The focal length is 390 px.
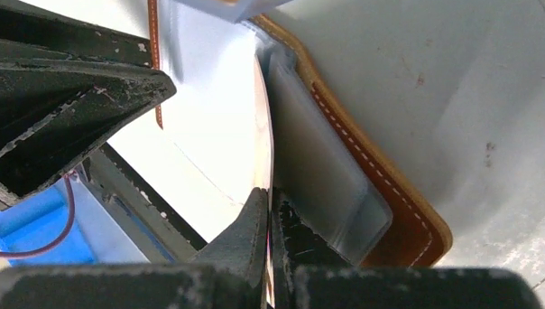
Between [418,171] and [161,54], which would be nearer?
[418,171]

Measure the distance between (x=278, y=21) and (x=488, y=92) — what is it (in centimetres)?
7.0

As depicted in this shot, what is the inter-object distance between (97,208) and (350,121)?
0.439 m

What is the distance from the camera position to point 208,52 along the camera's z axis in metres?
0.165

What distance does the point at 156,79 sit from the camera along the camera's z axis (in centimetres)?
16.7

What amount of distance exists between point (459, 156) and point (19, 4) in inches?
7.12

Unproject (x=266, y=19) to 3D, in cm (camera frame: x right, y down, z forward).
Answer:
(-0.2, -4.6, 13.3)

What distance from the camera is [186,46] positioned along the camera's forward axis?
17.5 cm

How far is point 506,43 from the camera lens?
0.285 ft

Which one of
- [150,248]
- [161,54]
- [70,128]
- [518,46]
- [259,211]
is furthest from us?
[150,248]

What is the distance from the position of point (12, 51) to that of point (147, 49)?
66 millimetres

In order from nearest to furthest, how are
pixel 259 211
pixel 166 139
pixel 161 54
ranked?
pixel 259 211 → pixel 161 54 → pixel 166 139

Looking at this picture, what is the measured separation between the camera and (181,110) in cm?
20.7

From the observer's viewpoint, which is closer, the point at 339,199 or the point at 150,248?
the point at 339,199

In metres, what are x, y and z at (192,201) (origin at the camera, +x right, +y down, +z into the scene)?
(-0.054, 0.032, 0.264)

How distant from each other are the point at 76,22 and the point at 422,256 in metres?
0.172

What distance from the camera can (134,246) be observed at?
437mm

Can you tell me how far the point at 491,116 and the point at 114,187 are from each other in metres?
0.360

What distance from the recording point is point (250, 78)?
0.492ft

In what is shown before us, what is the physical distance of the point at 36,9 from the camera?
6.51 inches

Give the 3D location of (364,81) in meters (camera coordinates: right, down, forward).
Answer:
(0.028, -0.022, 0.119)

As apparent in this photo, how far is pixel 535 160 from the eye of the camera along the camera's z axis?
0.094m

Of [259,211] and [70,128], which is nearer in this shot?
[259,211]
